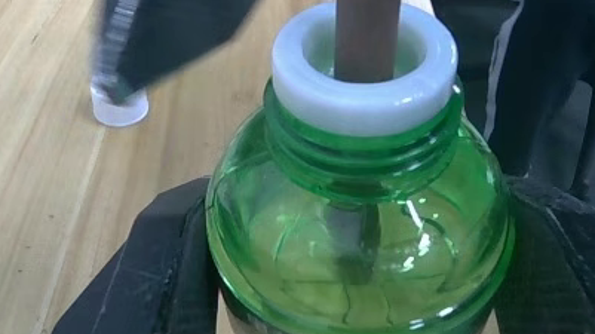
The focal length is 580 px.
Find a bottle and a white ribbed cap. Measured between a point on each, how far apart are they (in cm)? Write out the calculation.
Bottle: pixel (359, 227), depth ≈ 6.9 cm
White ribbed cap: pixel (393, 106), depth ≈ 6.0 cm
Gap across the image ≈ 1.4 cm
Depth gap = 6.9 − 6.0 = 0.9 cm
Distance = √(gap across the image² + depth gap²) = √(1.4² + 0.9²) = 1.7 cm
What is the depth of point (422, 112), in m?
0.061
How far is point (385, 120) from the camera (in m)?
0.060
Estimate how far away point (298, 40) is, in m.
0.069
